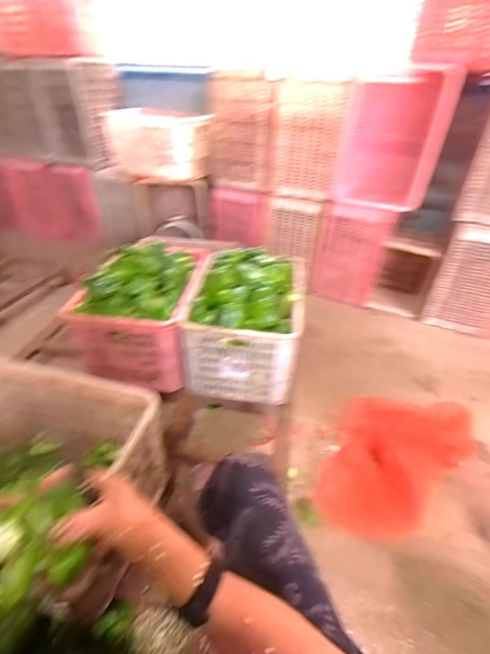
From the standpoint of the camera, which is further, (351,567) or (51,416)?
(51,416)

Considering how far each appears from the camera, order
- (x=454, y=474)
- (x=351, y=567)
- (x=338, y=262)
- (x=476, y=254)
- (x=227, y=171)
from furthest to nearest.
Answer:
(x=227, y=171) > (x=338, y=262) > (x=476, y=254) > (x=454, y=474) > (x=351, y=567)

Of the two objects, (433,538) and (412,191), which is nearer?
(433,538)

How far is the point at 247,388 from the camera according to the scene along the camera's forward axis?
1086 millimetres

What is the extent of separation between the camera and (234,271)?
1.085m

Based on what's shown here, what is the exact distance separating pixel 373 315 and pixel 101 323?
4.256ft

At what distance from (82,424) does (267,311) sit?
24.28 inches

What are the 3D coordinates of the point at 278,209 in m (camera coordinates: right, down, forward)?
(0.170, -0.593, 1.704)

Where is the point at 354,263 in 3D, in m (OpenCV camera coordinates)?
(0.560, -0.324, 1.730)

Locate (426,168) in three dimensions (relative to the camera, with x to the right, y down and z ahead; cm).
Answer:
(74.2, -64.8, 137.5)

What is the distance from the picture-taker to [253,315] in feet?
3.236

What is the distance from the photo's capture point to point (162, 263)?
121.7 centimetres

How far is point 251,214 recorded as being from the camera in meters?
2.159

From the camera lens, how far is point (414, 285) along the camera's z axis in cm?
166.5

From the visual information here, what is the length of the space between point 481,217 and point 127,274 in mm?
1336

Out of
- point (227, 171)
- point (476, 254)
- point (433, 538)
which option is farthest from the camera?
point (227, 171)

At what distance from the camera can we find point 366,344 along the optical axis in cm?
148.2

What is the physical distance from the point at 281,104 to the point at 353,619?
174.7cm

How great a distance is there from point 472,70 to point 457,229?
543 mm

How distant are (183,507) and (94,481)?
66.8 cm

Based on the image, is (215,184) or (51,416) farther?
(215,184)

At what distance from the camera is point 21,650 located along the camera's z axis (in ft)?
1.964

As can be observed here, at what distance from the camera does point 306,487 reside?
1005mm
